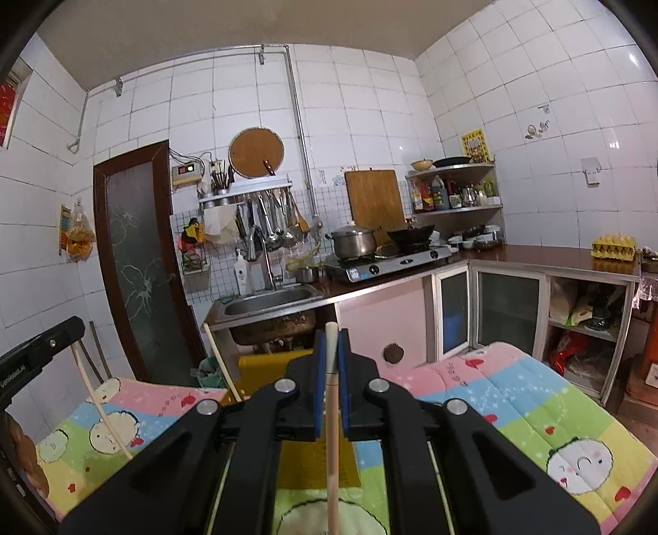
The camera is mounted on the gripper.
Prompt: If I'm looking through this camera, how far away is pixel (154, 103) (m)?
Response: 1.210 metres

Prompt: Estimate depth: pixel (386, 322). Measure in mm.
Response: 1330 millimetres

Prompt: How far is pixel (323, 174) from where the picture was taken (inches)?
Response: 65.9 inches

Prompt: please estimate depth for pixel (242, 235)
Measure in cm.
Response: 150.0 centimetres

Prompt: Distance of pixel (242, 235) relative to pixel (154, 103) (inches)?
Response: 50.4 inches

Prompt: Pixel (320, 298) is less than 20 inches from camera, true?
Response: No

